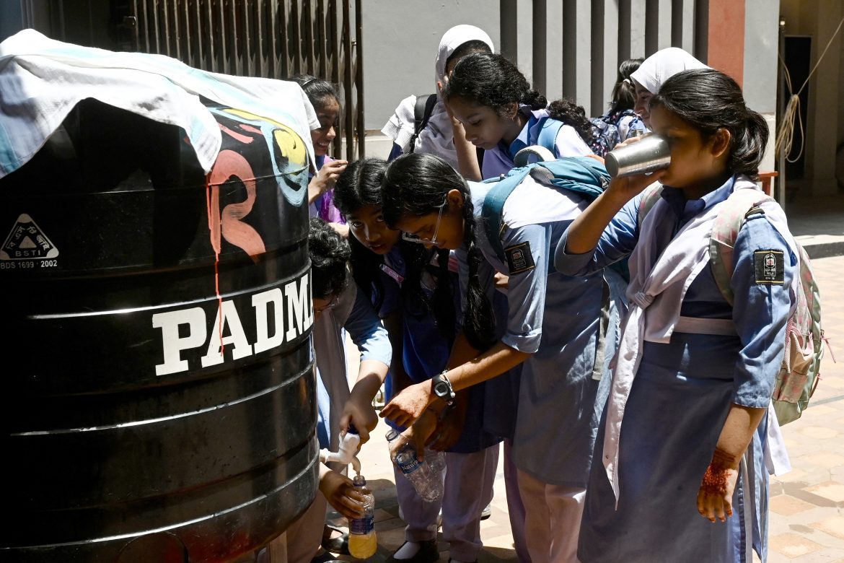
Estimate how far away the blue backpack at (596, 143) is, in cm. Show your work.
Edges: (538, 133), (619, 138)
Actual size ≈ 35.0 cm
Size in the image = √((619 − 538)² + (138 − 133)²) = 81 px
Focal length ≈ 960 px
Depth = focal length × actual size ÷ size in the image = 960 × 35.0 ÷ 81 = 414.8 cm
